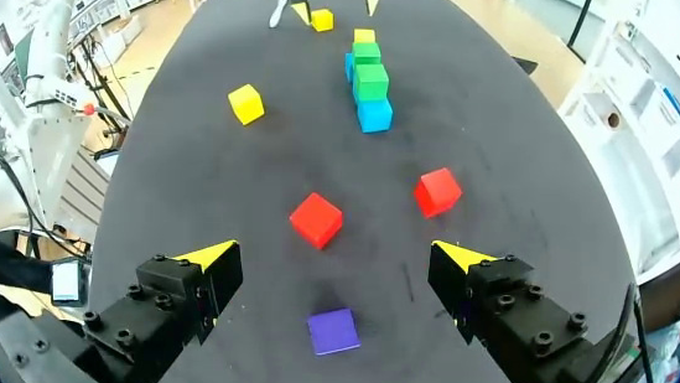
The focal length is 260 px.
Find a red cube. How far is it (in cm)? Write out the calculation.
Position in the image: (316, 218)
Opposite edges: (302, 236), (331, 204)
Size in pixels = √((331 - 302)² + (236 - 204)²) = 43 px
Real size ≈ 3.4 cm
Distance from the camera = focal length · real size / size in pixels = 260 · 3.4 / 43 = 20.6 cm
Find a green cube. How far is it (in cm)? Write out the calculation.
Position in the image: (370, 78)
Opposite edges: (355, 84), (388, 81)
Size in pixels = √((388 - 355)² + (84 - 81)²) = 33 px
Real size ≈ 3.4 cm
Distance from the camera = focal length · real size / size in pixels = 260 · 3.4 / 33 = 26.8 cm
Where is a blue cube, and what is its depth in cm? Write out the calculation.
Position in the image: (374, 112)
Opposite edges: (358, 118), (391, 114)
Size in pixels = √((391 - 358)² + (118 - 114)²) = 33 px
Real size ≈ 3.6 cm
Distance from the camera = focal length · real size / size in pixels = 260 · 3.6 / 33 = 28.4 cm
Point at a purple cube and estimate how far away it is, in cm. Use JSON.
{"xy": [332, 330], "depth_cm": 14.6}
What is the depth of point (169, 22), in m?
2.285
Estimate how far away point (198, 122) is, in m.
0.299
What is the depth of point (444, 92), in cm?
33.8
